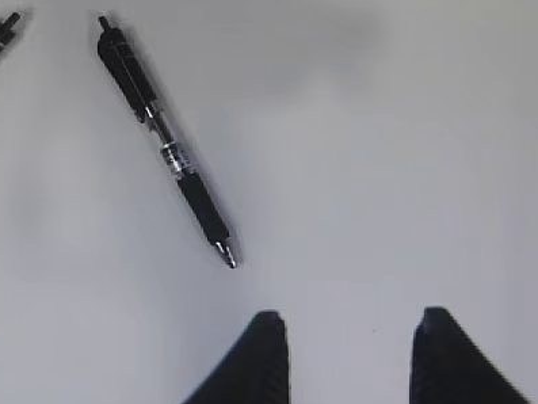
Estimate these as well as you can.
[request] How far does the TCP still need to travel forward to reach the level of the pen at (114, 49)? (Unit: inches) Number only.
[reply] 9.7
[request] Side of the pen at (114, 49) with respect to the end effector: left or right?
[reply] left
